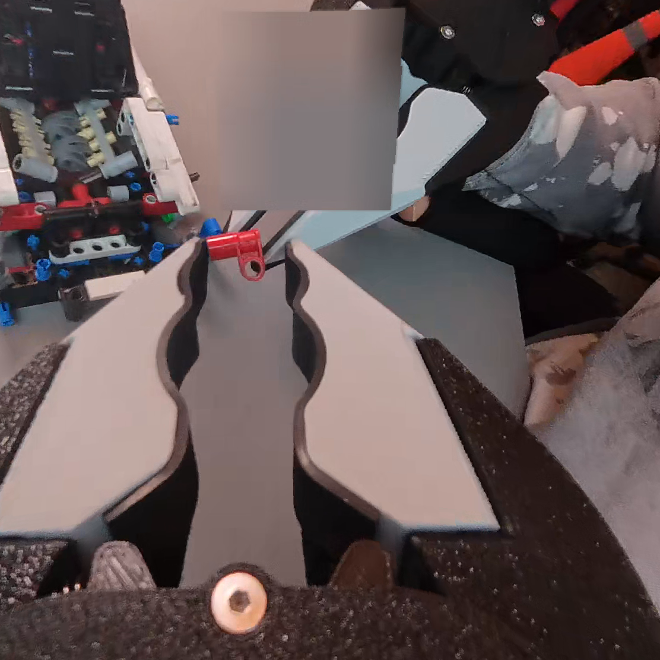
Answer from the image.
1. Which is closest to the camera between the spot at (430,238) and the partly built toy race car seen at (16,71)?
The partly built toy race car seen at (16,71).
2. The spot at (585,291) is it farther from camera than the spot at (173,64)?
Yep.
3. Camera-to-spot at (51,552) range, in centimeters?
6 cm.
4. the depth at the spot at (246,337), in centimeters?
23 cm.
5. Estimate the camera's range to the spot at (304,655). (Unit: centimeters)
5 cm.
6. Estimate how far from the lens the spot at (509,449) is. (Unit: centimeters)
8 cm.
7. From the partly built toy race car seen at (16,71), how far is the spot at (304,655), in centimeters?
22 cm.
